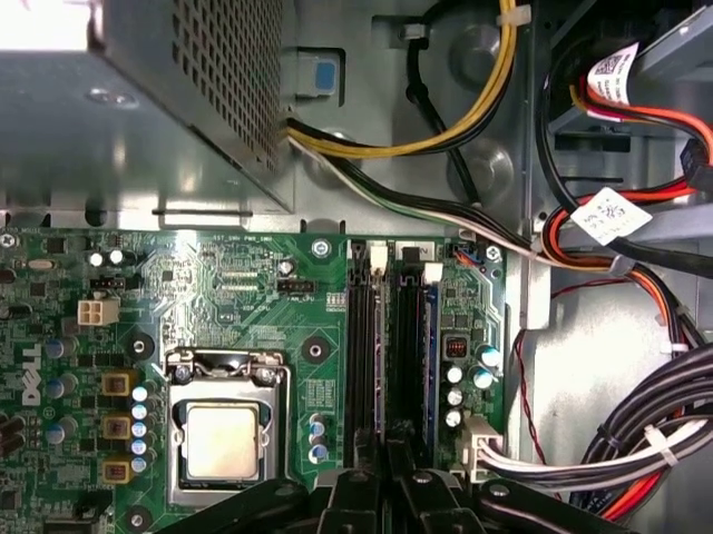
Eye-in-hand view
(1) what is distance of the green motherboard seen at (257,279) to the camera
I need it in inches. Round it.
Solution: Looks like 7 in.
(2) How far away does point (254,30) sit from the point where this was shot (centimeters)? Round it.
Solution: It's about 12 cm away.
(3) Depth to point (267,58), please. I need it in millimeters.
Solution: About 135 mm from the camera.
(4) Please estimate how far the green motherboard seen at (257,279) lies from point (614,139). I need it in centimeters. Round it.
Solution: I get 17 cm.
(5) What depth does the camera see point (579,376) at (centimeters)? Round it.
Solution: Maybe 20 cm.
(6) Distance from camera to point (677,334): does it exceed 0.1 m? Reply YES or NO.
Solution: YES
